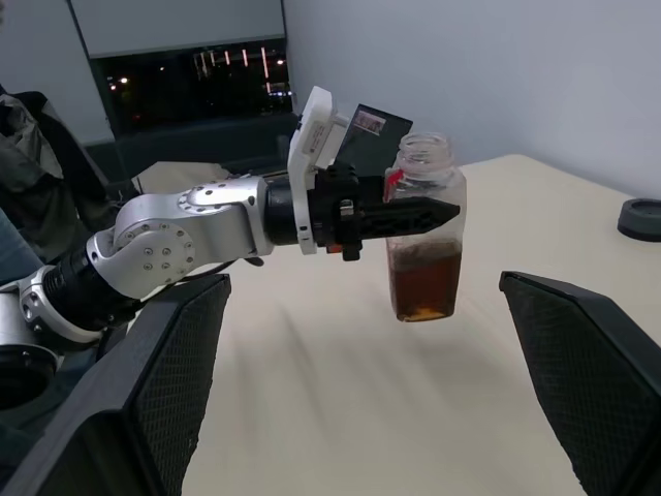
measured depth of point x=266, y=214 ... 296 mm
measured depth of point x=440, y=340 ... 405 mm
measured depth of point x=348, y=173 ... 297 mm
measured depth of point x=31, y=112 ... 1117 mm
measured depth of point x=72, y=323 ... 292 mm
